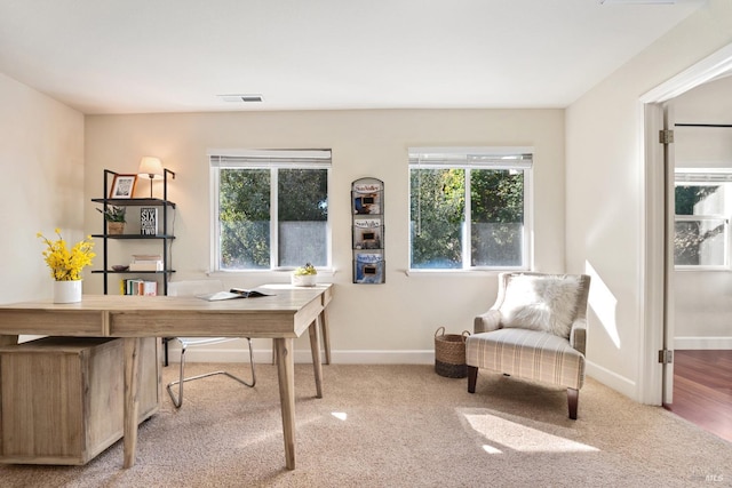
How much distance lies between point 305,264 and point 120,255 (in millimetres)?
1745

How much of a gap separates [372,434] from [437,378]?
42.7 inches

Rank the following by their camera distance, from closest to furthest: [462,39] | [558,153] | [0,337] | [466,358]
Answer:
[0,337]
[462,39]
[466,358]
[558,153]

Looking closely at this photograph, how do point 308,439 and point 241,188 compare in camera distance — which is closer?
point 308,439

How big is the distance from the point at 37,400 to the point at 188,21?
2134mm

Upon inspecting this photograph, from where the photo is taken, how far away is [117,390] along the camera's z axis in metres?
2.05

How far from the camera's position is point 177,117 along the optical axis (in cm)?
362

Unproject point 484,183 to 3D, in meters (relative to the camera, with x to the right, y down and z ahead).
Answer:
(1.14, -0.58, 3.67)

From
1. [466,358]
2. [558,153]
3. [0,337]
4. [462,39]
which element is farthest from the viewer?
[558,153]

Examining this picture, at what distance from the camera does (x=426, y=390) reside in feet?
9.36

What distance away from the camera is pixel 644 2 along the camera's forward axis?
2027mm

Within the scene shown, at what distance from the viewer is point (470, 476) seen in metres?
1.77

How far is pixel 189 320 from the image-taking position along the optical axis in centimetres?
179

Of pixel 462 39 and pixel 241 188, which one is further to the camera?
pixel 241 188

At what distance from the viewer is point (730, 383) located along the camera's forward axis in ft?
9.59

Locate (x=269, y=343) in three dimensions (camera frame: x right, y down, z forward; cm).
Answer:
(-91, 93, 357)

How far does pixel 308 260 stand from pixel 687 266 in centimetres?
379

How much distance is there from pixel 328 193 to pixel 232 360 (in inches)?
71.2

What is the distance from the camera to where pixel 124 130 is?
362 centimetres

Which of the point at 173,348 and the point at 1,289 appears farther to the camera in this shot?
the point at 173,348

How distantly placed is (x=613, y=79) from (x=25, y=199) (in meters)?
4.65

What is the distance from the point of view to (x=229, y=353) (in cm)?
356

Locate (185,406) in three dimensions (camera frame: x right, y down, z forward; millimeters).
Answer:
(-1215, 1095, 2568)
